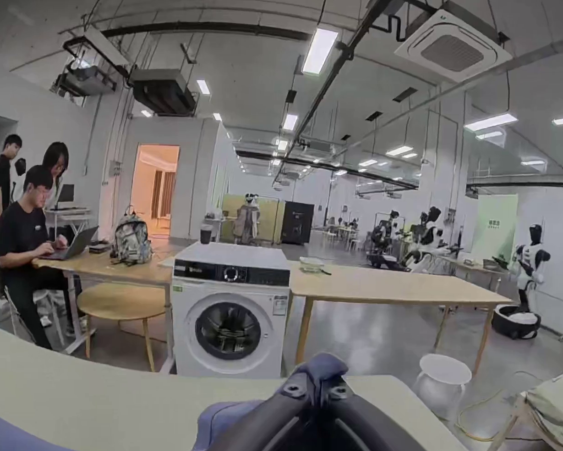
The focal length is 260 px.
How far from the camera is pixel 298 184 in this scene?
8.162 meters

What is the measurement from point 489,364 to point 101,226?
718.7cm

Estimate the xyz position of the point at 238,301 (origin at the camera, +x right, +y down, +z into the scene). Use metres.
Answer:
(-0.219, 0.368, 1.240)

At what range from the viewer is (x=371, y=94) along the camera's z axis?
707.2cm

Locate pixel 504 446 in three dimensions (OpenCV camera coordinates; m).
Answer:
(1.304, 1.286, 0.743)

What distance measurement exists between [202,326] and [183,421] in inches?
29.54

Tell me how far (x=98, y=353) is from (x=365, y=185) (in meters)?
7.647

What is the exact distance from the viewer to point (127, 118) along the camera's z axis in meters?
5.473

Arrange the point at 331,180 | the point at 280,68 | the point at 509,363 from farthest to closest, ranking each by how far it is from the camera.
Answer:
1. the point at 331,180
2. the point at 280,68
3. the point at 509,363

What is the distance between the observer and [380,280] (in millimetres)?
1715

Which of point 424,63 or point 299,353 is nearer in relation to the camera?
point 299,353

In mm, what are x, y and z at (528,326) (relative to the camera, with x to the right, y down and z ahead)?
(3146, 1189, 2105)

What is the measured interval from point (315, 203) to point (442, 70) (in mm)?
5836

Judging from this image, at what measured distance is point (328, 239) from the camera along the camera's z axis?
7.717 meters

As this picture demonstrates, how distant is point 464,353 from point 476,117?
6.871m

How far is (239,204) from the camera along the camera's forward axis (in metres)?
7.451

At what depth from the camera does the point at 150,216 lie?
259.67 inches

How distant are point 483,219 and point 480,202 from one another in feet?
1.239

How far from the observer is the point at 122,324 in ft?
6.429

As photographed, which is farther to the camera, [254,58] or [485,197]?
[254,58]

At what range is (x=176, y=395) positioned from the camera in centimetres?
62.9

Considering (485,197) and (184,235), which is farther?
(184,235)

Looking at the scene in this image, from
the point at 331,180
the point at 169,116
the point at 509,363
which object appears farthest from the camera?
the point at 331,180
